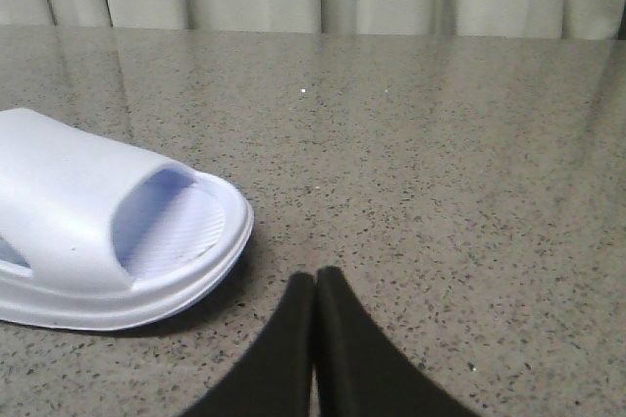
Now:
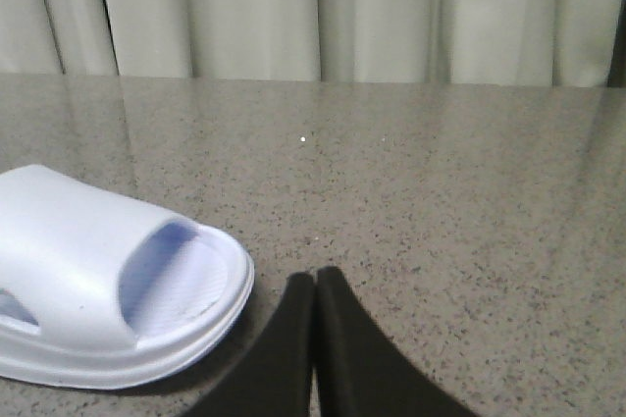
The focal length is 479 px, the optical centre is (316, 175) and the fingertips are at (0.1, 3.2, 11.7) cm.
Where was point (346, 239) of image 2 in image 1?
[348, 188]
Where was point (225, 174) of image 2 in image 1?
[223, 124]
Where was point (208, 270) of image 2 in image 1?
[206, 215]
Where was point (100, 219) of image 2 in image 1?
[92, 163]
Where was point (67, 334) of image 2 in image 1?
[60, 276]
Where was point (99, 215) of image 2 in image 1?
[91, 159]
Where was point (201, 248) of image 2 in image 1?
[199, 195]
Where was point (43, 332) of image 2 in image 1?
[35, 274]
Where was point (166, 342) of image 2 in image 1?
[162, 285]
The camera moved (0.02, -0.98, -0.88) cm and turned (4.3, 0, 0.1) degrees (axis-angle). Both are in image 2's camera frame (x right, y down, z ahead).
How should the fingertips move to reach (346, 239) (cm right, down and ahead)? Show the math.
In image 1: (348, 188)
Lens distortion: small
Without the rotation = (348, 188) rotated by (-4.3, 0, -0.1) degrees = (348, 224)
Disparity in y = 224 - 239 = -15 px
Pixels from centre = 224 - 175 = 49 px
Depth = (focal length * move down - pixels from centre * move ahead) / disparity = (479 * (-0.98) - 49 * (-0.88)) / (-15) = (-469.42 - (-43.12)) / (-15) = -426.3 / (-15) = 28.4 cm
Right of the camera = (x - centre x) * depth / focal length = (346 - 316) * 28.4 / 479 = 1.8 cm
Down from the camera = (y - centre y) * depth / focal length = (239 - 175) * 28.4 / 479 = 3.8 cm
From the fingertips = (right, down, depth) - fingertips = (1.8, 3.8, 28.4) - (0.1, 3.2, 11.7) = (1.7, 0.6, 16.7) cm
Would the fingertips close on that exact spot? no
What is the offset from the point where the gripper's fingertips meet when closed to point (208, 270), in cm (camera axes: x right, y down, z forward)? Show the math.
In image 1: (206, 215)
Lens distortion: small
Without the rotation = (206, 215) rotated by (-4.3, 0, -0.1) degrees = (205, 252)
Disparity in y = 252 - 270 = -18 px
Pixels from centre = 252 - 175 = 77 px
Depth = (focal length * move down - pixels from centre * move ahead) / disparity = (479 * (-0.98) - 77 * (-0.88)) / (-18) = (-469.42 - (-67.76)) / (-18) = -401.66 / (-18) = 22.3 cm
Right of the camera = (x - centre x) * depth / focal length = (208 - 316) * 22.3 / 479 = -5.0 cm
Down from the camera = (y - centre y) * depth / focal length = (270 - 175) * 22.3 / 479 = 4.4 cm
From the fingertips = (right, down, depth) - fingertips = (-5.0, 4.4, 22.3) - (0.1, 3.2, 11.7) = (-5.1, 1.2, 10.6) cm
Would the fingertips close on that exact spot? no
